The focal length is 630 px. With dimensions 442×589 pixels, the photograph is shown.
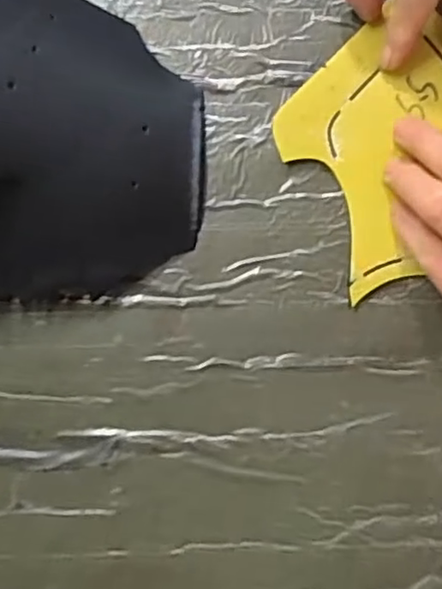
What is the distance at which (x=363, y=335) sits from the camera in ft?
0.951

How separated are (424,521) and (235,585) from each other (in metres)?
0.084

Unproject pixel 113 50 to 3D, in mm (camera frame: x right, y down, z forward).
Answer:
(-51, -116, 288)

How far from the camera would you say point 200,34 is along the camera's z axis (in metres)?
0.295

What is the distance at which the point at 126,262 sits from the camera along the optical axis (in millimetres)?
299

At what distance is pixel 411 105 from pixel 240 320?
0.129 m

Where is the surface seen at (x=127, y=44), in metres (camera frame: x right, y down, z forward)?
(-0.046, -0.122, 0.294)

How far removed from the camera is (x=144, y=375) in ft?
0.998

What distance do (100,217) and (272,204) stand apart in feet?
0.254

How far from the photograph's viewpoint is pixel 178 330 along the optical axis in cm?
30.2

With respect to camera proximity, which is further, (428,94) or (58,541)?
(58,541)

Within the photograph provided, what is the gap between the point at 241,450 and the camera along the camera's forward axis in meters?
0.300

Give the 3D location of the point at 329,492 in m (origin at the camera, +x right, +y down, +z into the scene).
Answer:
(0.049, 0.082, 0.295)

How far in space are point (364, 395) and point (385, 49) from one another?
15.9 centimetres

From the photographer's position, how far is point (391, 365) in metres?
0.288

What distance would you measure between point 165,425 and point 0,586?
3.61 inches

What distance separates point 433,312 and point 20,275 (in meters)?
0.185

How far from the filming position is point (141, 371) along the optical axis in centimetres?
30.4

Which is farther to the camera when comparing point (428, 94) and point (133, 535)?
point (133, 535)

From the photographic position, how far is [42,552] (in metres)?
0.314
